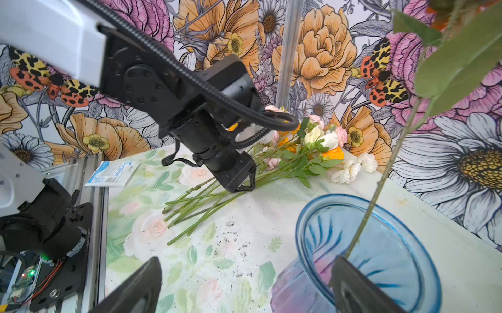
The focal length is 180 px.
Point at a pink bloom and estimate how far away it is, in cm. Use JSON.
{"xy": [342, 133], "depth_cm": 54.5}
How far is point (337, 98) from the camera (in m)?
0.599
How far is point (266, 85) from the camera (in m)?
0.752
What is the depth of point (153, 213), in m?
0.417
